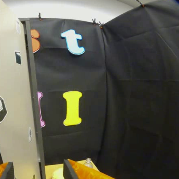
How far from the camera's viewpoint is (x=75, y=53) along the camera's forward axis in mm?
1018

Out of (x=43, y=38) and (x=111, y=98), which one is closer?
(x=43, y=38)

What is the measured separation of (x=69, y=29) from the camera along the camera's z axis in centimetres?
100.9

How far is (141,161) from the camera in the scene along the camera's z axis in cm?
76.7

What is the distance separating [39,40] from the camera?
90.8cm

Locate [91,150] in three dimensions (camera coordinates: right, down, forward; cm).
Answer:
(6.1, 60.2, 107.9)

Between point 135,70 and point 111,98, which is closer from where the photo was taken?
point 135,70

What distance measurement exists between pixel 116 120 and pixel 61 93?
20.03 inches

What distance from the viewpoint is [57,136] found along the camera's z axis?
95.0 cm

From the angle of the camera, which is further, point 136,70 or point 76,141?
point 76,141

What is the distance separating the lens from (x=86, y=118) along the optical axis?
105.0cm

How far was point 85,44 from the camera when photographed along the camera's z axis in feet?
3.474

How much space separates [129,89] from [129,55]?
0.279m

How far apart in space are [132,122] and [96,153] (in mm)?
496

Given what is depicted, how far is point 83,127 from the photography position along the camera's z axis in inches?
41.00

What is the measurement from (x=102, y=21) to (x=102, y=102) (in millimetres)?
902

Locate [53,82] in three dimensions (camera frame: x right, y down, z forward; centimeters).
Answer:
(-25.9, -5.6, 94.2)

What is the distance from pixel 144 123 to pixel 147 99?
17.5cm

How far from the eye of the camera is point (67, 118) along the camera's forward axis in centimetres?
98.5

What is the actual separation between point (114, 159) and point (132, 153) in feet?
0.711

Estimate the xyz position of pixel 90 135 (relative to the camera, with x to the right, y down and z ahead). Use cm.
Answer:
(2.8, 44.0, 106.8)
